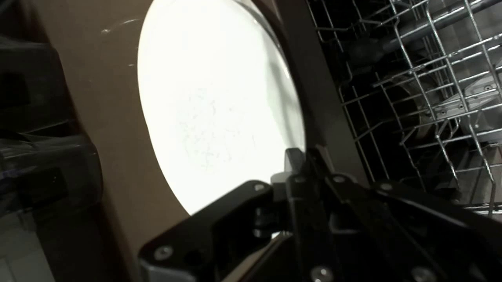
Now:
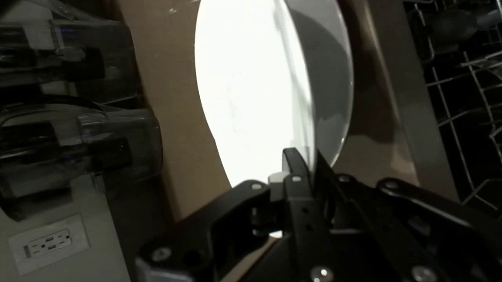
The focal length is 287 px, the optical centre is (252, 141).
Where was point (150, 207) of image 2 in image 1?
[90, 239]
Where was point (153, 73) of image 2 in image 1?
[87, 97]
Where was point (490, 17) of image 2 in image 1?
[392, 44]
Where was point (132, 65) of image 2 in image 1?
[62, 89]
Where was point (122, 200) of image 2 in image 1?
[56, 236]
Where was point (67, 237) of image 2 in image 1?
out of view
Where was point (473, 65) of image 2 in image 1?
[383, 84]
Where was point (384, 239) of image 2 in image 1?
on the gripper
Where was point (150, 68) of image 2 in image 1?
[84, 93]
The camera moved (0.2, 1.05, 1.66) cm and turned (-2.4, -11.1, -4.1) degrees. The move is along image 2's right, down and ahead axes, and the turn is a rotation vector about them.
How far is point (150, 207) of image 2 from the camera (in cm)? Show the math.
In image 1: (90, 239)
Lens distortion: small
Without the rotation = (90, 239) rotated by (2.4, 11.1, 4.1) degrees = (153, 209)
Shift in x = 153 − 150 = 3 px, too small to triangulate
Depth by eye ≈ 66.9 cm
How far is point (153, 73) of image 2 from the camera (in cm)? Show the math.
In image 1: (87, 97)
Lens distortion: small
Without the rotation = (87, 97) rotated by (2.4, 11.1, 4.1) degrees = (157, 80)
Shift in y = 80 − 73 = 7 px, too small to triangulate
Depth by eye ≈ 50.2 cm
